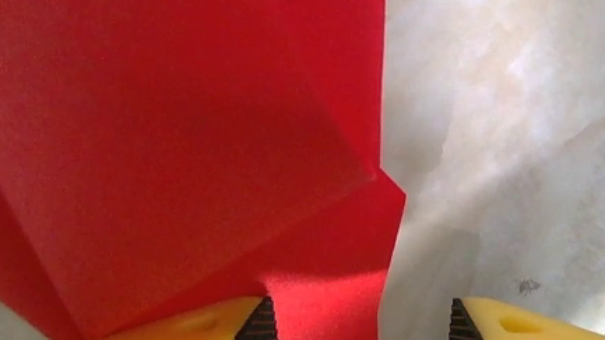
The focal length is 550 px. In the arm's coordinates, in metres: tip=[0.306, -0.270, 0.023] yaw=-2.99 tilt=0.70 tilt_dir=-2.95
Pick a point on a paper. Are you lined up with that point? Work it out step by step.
Paper: pixel (154, 60)
Spot straight below the gripper: (329, 296)
Offset right in the image ~ -0.025 m
Offset up in the image ~ 0.049 m
Image right, in the arm's axes = (cos(yaw), sin(yaw)) = (cos(-2.99), sin(-2.99)) = (-0.989, -0.151)
Image up, in the arm's axes = (-sin(yaw), cos(yaw)) = (0.151, -0.989)
Move = offset right * image right + offset up * image up = -0.025 * (-0.989, -0.151) + 0.049 * (0.151, -0.989) = (0.032, -0.045) m
New position = tip + move = (0.306, -0.270) + (0.032, -0.045) = (0.338, -0.315) m
Distance to move = sqrt(0.032**2 + (-0.045)**2) = 0.055 m
Lined up (within 0.02 m)? 0.055 >= 0.02, so no
